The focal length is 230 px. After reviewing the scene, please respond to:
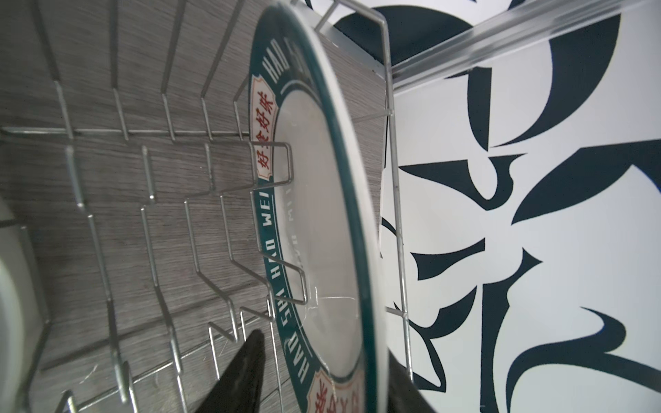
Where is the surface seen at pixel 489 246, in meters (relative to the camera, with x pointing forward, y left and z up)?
(0.314, -0.236, -0.047)

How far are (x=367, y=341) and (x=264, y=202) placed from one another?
150 mm

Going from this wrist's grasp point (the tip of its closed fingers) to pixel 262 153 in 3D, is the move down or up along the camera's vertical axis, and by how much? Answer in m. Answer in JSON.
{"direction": "up", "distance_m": 0.092}

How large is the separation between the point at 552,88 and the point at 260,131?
346 millimetres

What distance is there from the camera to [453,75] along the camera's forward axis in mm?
356

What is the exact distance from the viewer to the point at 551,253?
0.269 m

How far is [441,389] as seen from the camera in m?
0.352

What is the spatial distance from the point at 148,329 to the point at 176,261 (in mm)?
50

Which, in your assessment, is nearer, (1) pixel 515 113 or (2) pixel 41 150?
(2) pixel 41 150

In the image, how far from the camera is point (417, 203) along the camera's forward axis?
392mm

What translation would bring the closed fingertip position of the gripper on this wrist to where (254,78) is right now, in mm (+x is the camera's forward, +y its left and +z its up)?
(54, 38, 129)

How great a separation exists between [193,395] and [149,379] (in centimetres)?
4.1

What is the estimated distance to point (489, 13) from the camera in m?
0.291

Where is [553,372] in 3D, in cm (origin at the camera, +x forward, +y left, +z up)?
(26.4, -27.2, -17.4)

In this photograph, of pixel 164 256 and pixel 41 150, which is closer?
pixel 41 150

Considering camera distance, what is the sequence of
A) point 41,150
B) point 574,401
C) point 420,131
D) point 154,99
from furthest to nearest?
1. point 420,131
2. point 574,401
3. point 154,99
4. point 41,150

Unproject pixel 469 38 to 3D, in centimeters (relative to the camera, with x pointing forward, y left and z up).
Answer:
(31.7, -21.1, 21.9)

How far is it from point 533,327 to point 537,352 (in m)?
0.027

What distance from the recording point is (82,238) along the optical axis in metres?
0.150

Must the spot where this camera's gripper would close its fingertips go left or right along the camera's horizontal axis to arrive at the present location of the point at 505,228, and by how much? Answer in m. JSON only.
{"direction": "right", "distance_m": 0.249}

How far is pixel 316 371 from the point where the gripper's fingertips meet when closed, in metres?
0.055

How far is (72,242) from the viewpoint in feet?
0.483

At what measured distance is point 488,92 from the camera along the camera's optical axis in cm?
32.2

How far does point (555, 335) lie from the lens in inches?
10.40

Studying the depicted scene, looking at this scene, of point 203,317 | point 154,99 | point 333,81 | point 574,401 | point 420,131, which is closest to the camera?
point 333,81

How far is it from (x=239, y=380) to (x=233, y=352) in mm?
180

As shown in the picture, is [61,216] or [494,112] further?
[494,112]
